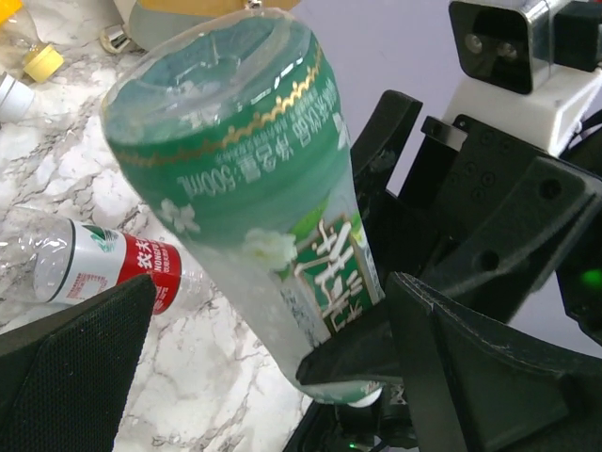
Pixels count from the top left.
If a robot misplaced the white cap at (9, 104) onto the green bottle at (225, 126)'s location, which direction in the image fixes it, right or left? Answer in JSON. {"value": "left"}
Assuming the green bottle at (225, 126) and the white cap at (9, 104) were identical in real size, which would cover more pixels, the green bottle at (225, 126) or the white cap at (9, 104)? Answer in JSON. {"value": "the green bottle"}
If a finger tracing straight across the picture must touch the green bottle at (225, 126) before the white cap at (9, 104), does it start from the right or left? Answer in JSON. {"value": "right"}
